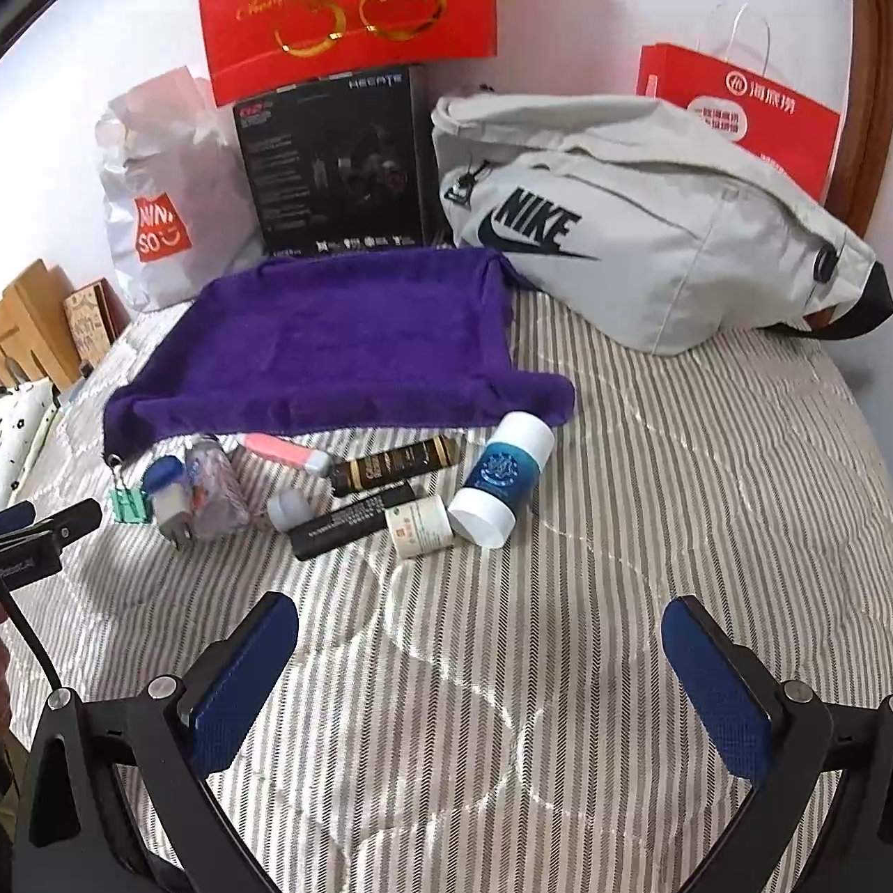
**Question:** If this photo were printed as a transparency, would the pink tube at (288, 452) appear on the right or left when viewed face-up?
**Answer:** Left

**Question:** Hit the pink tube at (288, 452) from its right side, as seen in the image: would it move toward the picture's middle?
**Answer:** No

